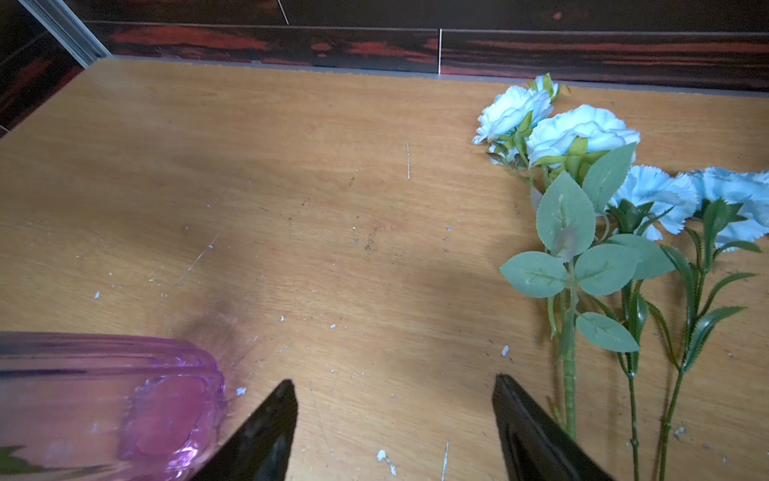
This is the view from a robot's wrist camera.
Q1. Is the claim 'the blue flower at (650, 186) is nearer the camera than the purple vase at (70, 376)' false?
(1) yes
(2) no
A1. (1) yes

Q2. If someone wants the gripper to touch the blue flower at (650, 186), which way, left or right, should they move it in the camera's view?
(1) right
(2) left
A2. (1) right

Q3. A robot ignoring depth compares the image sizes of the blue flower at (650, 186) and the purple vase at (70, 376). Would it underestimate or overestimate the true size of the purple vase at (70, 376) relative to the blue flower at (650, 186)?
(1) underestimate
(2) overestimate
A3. (2) overestimate

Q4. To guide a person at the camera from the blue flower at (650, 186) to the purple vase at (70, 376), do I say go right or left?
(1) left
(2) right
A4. (1) left

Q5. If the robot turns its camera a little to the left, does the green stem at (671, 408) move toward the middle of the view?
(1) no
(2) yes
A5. (1) no

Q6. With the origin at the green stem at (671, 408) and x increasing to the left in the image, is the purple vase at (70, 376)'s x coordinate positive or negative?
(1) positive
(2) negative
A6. (1) positive

